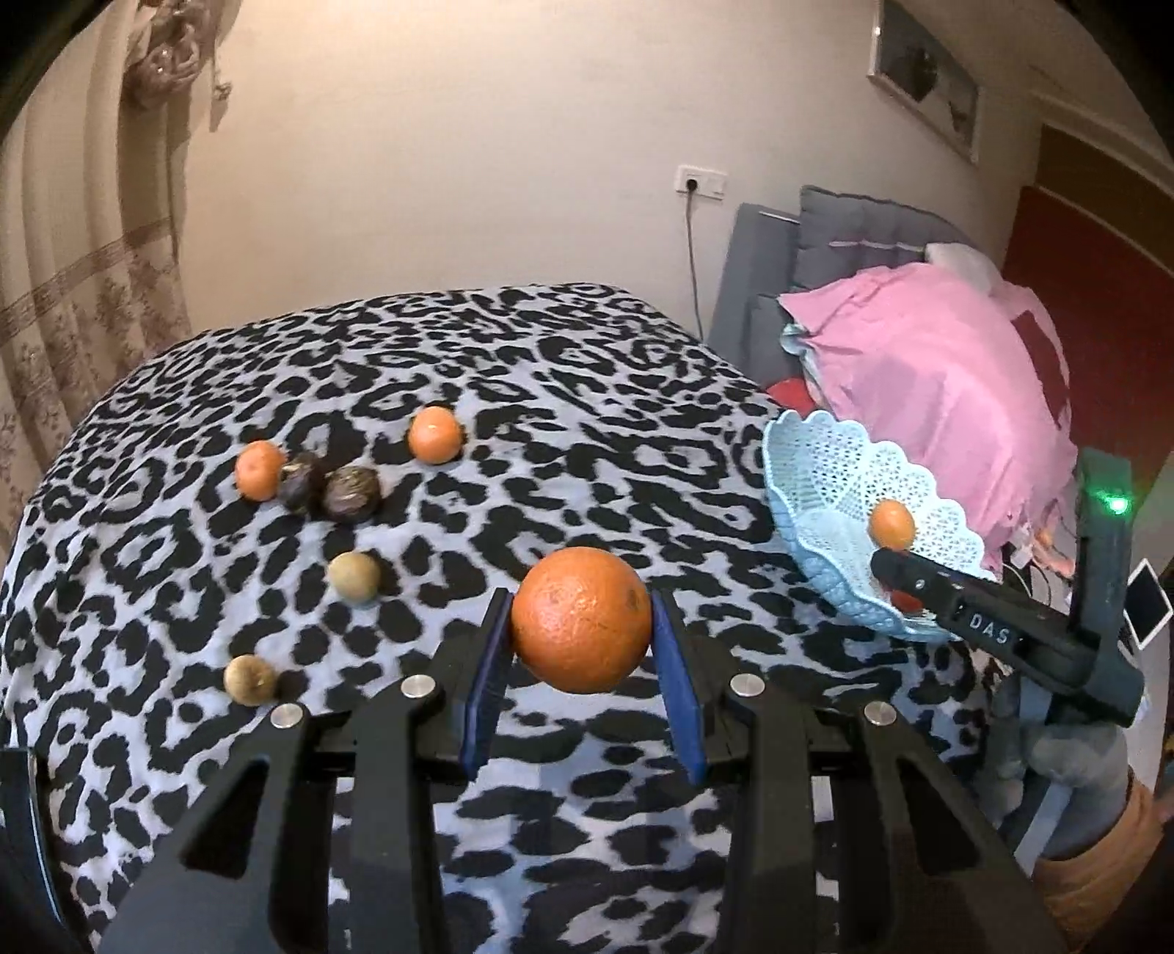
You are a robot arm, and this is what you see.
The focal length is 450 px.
### To keep a tool well away from the orange at (580, 614), on which side of the pale yellowish round fruit at (352, 574) should it wait, right or left in the image?
A. left
B. right
A. left

### Suppose the pale yellowish round fruit at (352, 574) gets bumped leftward in the photo. Does that move it toward the centre?
A. yes
B. no
B. no

